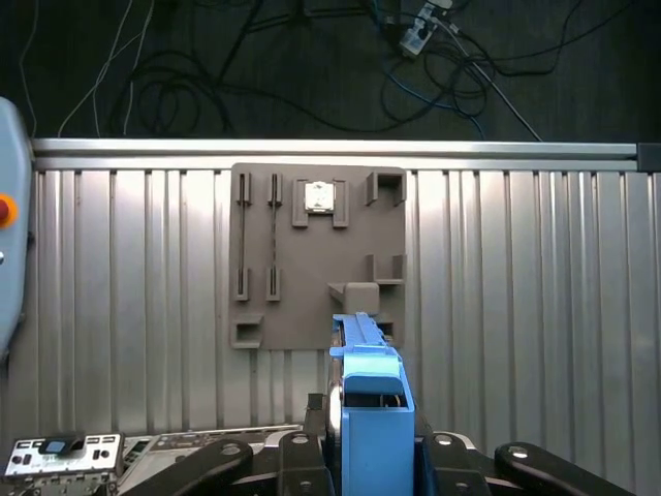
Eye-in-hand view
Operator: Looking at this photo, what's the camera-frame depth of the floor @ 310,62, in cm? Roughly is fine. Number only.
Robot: 129
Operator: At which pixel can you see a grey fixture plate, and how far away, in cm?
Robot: 310,257, 48cm
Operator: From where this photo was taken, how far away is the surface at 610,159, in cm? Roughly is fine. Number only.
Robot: 52
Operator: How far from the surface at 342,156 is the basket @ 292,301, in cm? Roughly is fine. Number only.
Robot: not in view
